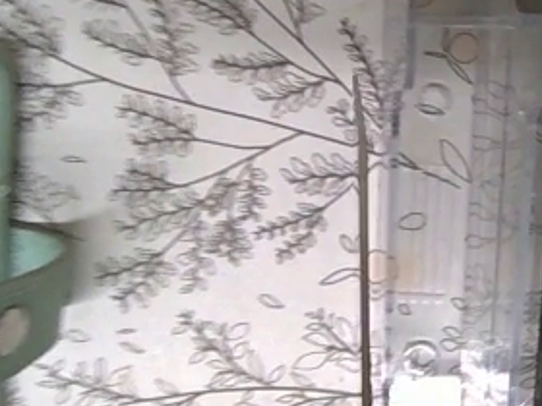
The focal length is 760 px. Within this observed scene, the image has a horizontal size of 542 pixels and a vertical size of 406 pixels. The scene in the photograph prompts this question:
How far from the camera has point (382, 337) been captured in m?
0.183

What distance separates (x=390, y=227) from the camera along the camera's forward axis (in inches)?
6.95

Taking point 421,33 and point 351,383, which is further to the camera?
point 351,383

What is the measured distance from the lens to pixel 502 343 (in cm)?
17.8

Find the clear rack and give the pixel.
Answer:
(477, 142)

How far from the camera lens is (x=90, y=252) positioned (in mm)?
192

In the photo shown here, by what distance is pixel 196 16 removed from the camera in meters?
0.174

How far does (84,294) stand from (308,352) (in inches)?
2.26

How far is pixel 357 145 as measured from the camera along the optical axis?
17.3 centimetres

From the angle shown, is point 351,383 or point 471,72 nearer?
point 471,72

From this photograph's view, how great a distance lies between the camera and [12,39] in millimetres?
183

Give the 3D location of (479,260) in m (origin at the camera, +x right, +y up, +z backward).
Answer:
(0.049, -0.013, -0.174)

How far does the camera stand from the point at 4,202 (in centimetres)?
19.0

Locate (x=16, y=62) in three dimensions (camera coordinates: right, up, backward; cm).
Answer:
(-6.0, 3.3, -18.5)

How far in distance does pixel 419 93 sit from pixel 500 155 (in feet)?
0.077

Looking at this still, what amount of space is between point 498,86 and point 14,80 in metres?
0.114

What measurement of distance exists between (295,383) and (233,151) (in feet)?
0.195
